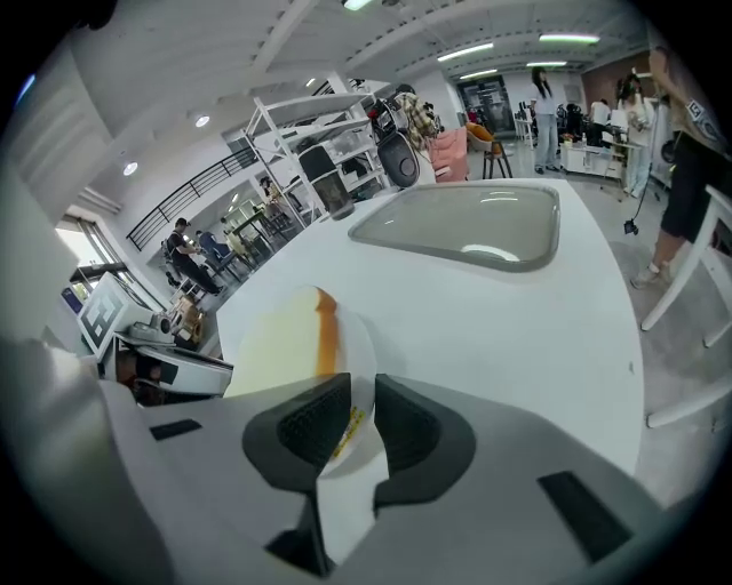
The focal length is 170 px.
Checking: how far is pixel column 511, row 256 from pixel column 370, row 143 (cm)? 296.8 centimeters
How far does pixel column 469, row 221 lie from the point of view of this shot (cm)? Depth: 23.0 centimeters.
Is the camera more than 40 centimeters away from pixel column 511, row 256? No
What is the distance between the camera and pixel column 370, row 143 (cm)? Roughly 215.8 centimeters from the viewpoint.
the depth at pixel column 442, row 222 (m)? The camera is 0.257 meters from pixel column 442, row 222.
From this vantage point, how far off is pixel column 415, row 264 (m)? It's about 0.222 meters away.
